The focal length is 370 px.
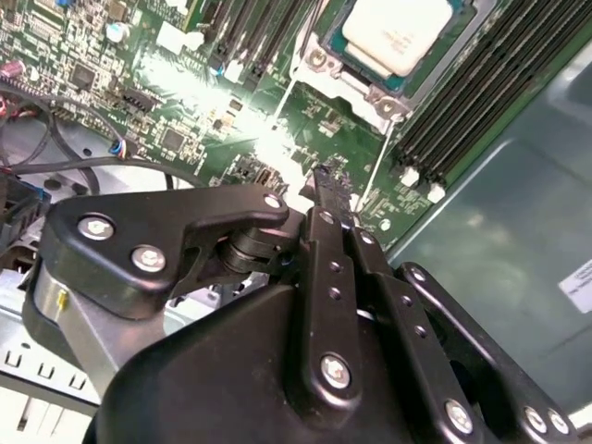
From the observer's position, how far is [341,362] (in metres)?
0.07

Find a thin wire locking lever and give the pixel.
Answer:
(378,165)

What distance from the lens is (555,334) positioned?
0.14 metres

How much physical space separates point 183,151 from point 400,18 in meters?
0.14

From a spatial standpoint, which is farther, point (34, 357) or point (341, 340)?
point (34, 357)

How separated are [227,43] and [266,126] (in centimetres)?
5.0

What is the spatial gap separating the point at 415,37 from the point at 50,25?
19.1 cm

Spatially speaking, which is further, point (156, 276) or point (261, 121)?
point (261, 121)

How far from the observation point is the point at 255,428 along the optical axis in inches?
2.15

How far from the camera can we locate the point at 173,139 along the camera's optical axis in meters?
0.22

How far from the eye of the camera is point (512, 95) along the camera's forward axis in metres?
0.20

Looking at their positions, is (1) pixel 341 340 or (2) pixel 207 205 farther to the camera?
(2) pixel 207 205

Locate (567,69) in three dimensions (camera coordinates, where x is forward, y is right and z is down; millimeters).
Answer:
(193, 145, -80)

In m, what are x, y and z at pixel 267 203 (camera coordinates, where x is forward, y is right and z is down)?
(0.116, -0.008, -0.005)

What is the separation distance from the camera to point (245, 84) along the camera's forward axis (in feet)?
0.61

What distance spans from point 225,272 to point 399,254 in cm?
17.2

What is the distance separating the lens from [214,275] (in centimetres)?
10.4

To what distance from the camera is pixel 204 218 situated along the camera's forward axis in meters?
0.09

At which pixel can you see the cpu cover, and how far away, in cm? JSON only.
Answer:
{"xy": [342, 83], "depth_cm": 19.7}
